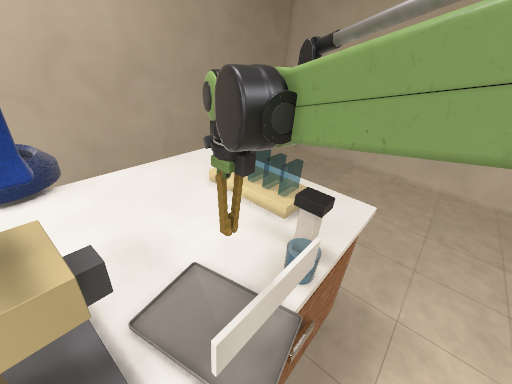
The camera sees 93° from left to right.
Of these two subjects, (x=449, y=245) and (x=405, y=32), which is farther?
(x=449, y=245)

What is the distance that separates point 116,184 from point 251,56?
10.095ft

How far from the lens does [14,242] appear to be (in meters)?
0.373

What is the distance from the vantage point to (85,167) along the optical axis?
238.2 centimetres

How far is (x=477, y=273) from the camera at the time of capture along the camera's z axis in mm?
2045

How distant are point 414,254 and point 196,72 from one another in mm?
3020

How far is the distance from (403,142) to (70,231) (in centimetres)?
103.1

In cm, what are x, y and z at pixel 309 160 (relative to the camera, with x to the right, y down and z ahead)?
(88.5, -52.1, 402.0)

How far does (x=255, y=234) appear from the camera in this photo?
91.8 cm

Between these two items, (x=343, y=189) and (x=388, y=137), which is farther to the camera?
(x=343, y=189)

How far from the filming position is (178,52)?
266.1 centimetres

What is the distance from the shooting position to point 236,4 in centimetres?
299.0

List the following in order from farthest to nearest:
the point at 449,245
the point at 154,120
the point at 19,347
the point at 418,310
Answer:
the point at 154,120, the point at 449,245, the point at 418,310, the point at 19,347

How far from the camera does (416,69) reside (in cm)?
15.2

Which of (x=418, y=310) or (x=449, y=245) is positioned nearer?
(x=418, y=310)

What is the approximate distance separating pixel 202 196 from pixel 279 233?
16.22 inches

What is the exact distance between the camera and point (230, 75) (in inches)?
10.15

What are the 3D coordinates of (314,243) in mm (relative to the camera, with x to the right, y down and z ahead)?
(147, 129, 610)

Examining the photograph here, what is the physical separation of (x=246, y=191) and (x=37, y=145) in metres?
2.055

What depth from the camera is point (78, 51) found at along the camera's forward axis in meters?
2.018

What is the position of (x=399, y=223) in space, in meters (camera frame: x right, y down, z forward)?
(1.540, 0.338, 2.608)

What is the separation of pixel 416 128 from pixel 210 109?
0.916ft

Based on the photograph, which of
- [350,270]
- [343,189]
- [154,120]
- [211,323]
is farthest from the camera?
[343,189]
